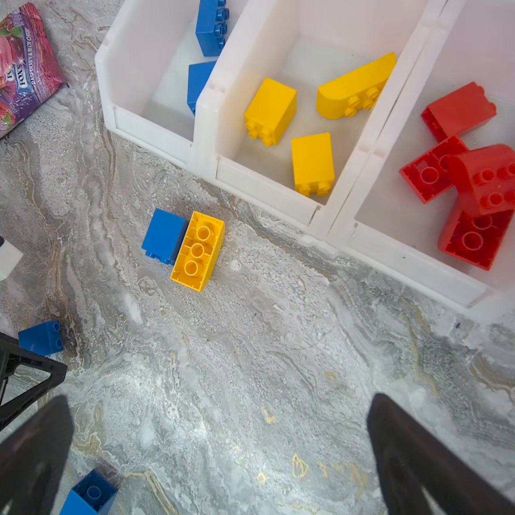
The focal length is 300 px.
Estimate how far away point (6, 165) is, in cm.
38.1
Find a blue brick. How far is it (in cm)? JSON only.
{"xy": [163, 236], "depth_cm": 27.9}
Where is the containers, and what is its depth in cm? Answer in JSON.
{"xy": [206, 117], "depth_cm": 23.9}
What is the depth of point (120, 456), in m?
0.293
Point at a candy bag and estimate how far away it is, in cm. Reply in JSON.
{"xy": [6, 80], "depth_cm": 35.7}
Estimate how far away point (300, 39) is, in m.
0.303
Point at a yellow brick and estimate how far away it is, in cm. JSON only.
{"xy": [198, 251], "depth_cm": 28.4}
